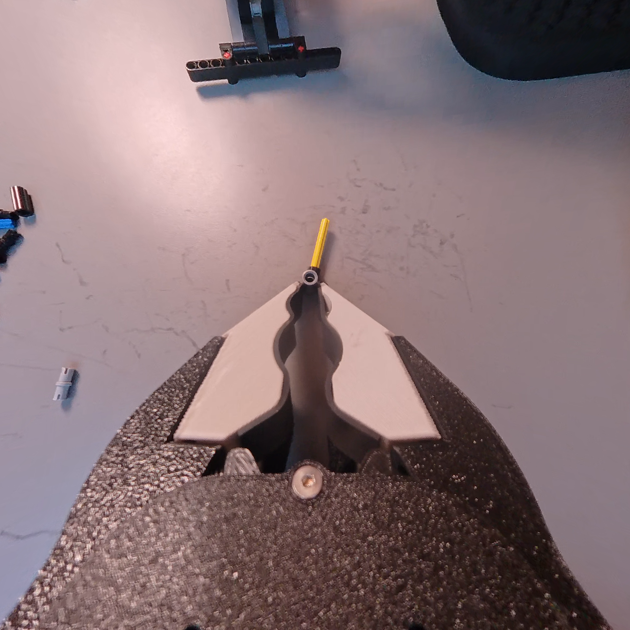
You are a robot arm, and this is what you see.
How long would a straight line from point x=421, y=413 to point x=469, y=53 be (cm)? 26.4 centimetres.
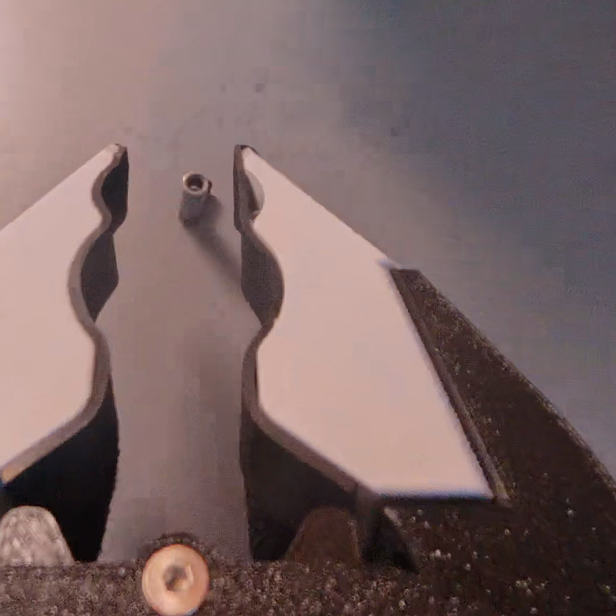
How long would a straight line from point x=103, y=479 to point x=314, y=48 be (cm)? 19.2 centimetres.
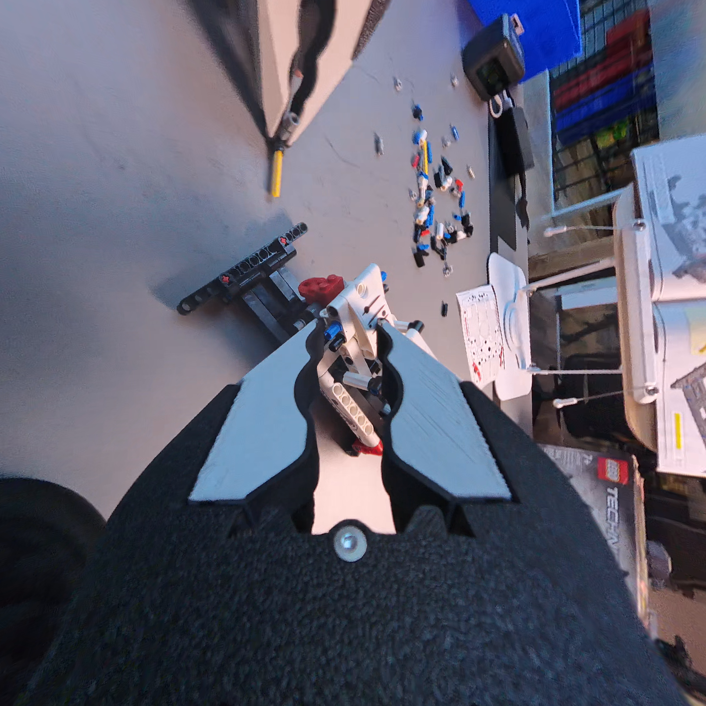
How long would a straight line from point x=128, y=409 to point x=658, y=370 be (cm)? 48.8 centimetres.
